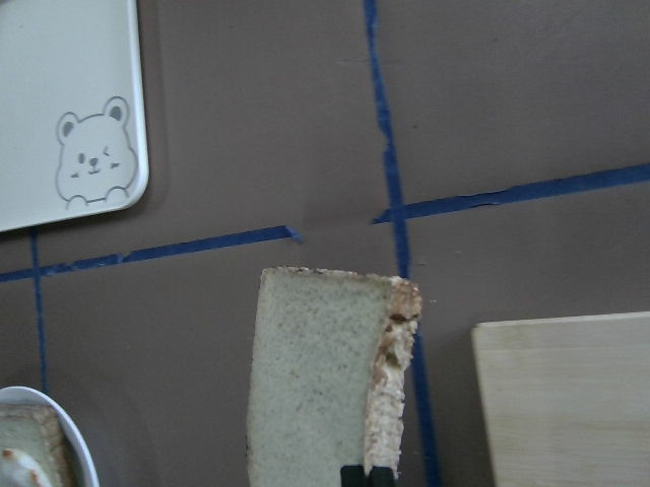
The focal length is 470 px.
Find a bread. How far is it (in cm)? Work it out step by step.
Location: (332, 344)
Opposite edges: (251, 374), (403, 389)
Apparent span = √((403 − 251)² + (389 − 374)²) = 153 px
True span ≈ 5.9 cm
Distance = focal length × true span ÷ apparent span = 470 × 5.9 ÷ 153 = 18.1 cm
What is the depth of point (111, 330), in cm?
44.9
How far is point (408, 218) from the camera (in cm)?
32.9
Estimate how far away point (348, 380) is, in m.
0.161
